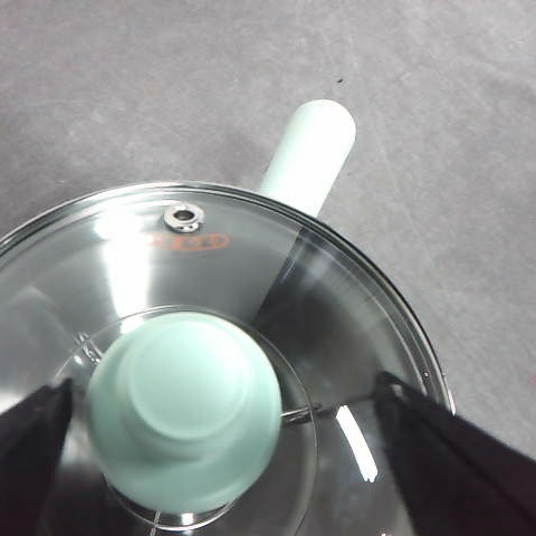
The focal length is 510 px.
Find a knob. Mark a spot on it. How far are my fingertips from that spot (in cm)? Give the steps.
Where the fingertips would meet: pixel (227, 390), depth ≈ 12.3 cm
Knob: pixel (184, 409), depth ≈ 10.9 cm
Ahead = object depth − fingertip depth = 10.9 − 12.3 = -1.4 cm
Right of the fingertips ≈ -0.9 cm
Down from the fingertips ≈ 0.1 cm
Distance = √(ahead² + right² + down²) = √((-1.4)² + (-0.9)² + 0.1²) = 1.7 cm
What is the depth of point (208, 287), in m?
0.176
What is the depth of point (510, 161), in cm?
38.9
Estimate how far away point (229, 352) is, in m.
0.116
